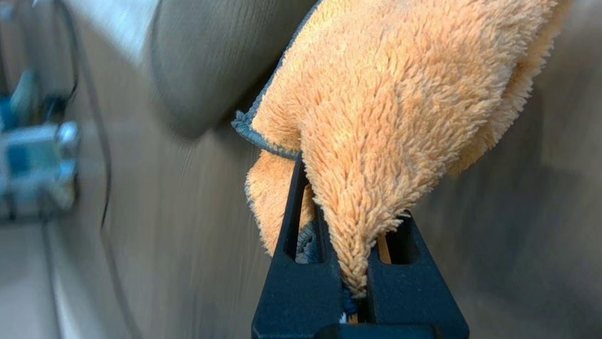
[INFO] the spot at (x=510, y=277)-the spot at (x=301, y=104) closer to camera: spot at (x=301, y=104)
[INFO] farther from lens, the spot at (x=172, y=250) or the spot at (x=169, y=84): spot at (x=172, y=250)
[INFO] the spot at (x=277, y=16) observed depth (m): 0.213
